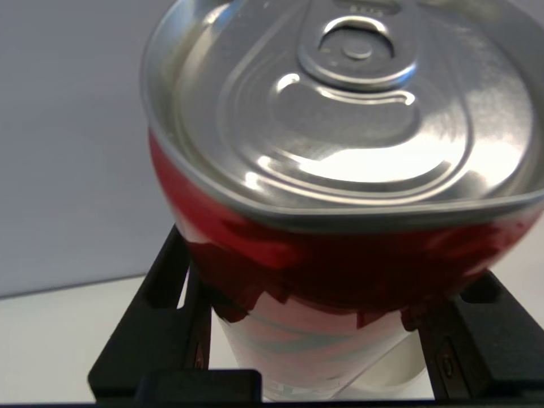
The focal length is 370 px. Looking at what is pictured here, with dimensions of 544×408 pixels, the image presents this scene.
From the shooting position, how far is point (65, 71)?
0.798ft

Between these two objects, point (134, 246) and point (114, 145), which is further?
point (134, 246)

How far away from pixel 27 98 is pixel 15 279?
0.23 m

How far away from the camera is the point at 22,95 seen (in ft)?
0.82

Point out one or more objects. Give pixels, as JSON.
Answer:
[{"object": "can", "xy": [361, 170]}]

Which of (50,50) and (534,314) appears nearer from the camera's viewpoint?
(50,50)

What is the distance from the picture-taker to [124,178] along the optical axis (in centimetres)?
31.5

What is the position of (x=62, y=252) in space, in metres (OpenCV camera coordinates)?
(-0.213, 0.049, 0.370)

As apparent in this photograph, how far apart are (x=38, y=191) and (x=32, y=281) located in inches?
5.58

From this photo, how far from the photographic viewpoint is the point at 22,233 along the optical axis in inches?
13.40

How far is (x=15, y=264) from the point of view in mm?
370

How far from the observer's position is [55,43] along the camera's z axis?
230 millimetres

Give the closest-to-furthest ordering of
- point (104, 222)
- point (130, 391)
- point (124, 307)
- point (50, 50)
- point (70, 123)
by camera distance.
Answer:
1. point (130, 391)
2. point (50, 50)
3. point (70, 123)
4. point (104, 222)
5. point (124, 307)

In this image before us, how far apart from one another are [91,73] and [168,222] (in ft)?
0.53

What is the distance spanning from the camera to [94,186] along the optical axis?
315 mm

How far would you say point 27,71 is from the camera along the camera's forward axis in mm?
239

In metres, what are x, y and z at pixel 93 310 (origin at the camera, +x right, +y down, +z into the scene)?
(-0.191, 0.114, 0.389)

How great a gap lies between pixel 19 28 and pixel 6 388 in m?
0.31
